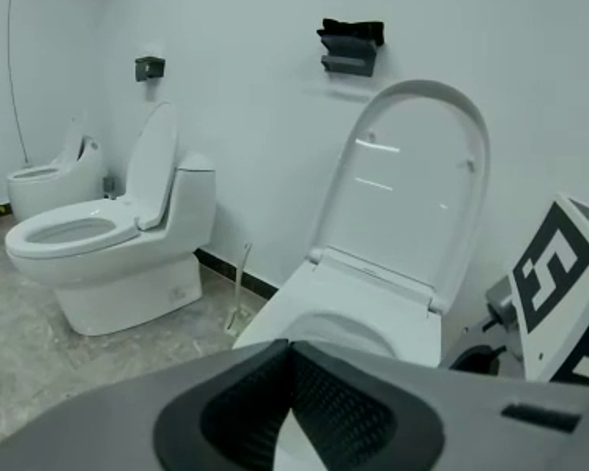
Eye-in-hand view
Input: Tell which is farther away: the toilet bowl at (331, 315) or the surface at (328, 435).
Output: The toilet bowl at (331, 315).
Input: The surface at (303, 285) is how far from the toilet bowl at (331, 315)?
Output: 9.4 centimetres.
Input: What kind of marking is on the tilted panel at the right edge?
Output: Black and white square marker pattern
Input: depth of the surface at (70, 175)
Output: 105.7 centimetres.
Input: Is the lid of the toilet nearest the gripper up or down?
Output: Up
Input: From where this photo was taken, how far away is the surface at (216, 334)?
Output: 88.6 centimetres.
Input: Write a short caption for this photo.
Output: Gripper facing a row of white toilets
